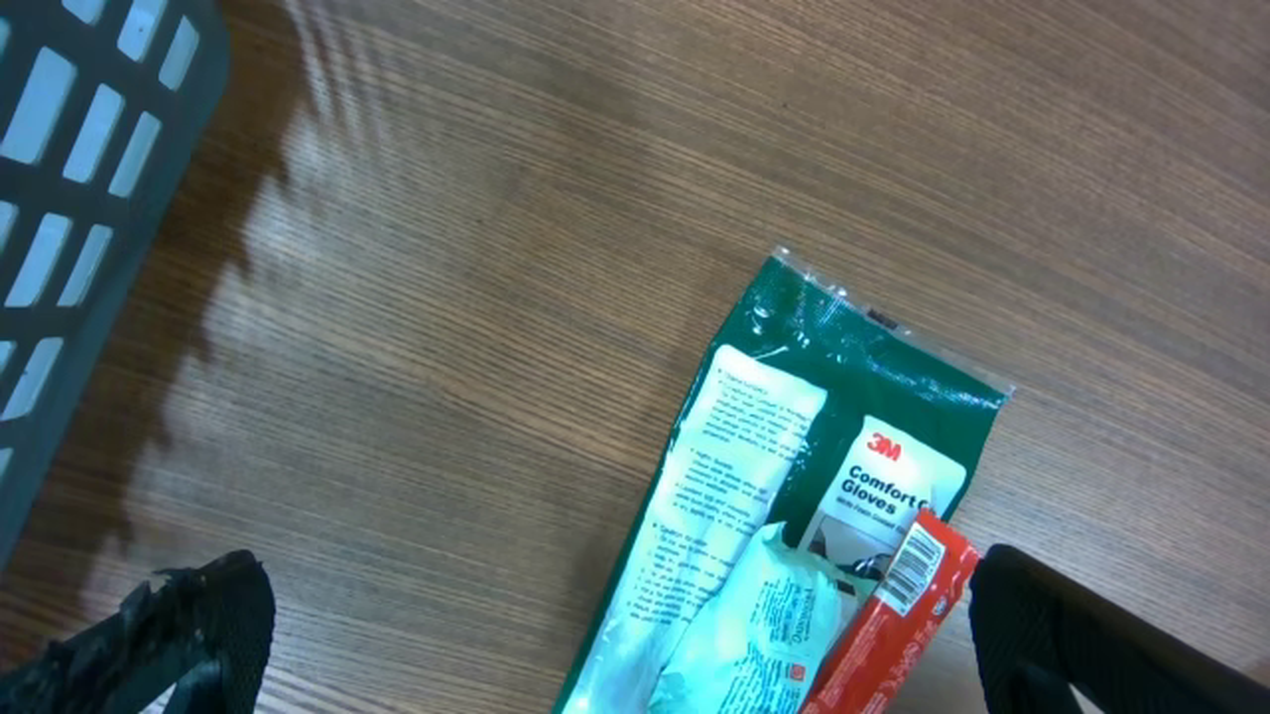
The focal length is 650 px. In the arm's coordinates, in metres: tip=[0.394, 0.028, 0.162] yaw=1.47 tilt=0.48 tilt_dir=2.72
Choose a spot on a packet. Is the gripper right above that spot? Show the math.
Packet: pixel (870, 663)
Going straight down, the gripper lands at: (565, 438)
Offset right in the picture ≈ 0.109 m
Offset up in the picture ≈ -0.078 m
Picture right, in the arm's axes = (cos(yaw), sin(yaw)) = (cos(1.47), sin(1.47)) = (0.101, 0.995)
Picture up, in the arm's axes = (-sin(yaw), cos(yaw)) = (-0.995, 0.101)
Move = offset right · picture right + offset up · picture up = 0.109 · (0.101, 0.995) + (-0.078) · (-0.995, 0.101) = (0.089, 0.101) m
Target = tip + move = (0.394, 0.028) + (0.089, 0.101) = (0.483, 0.129) m
Length of the move = √(0.089² + 0.101²) = 0.135 m
Lined up (within 0.02 m)? 0.135 ≥ 0.02, so no
